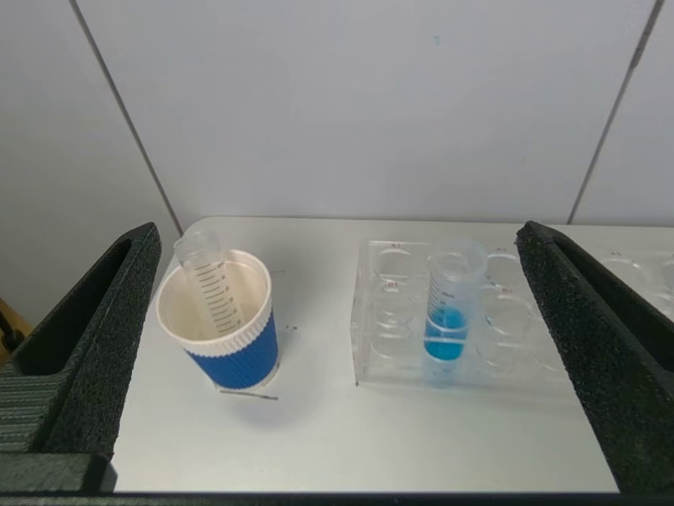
the empty tube at pixel (208,284) z-depth: 328 mm.
pixel (447,223) z distance from camera: 467 mm.
measured depth of pixel (548,93): 356 mm.
pixel (143,386) observed depth: 374 mm.
estimated 3D distance, pixel (548,93) to the empty tube at pixel (208,284): 296 mm.
pixel (184,429) depth value: 346 mm.
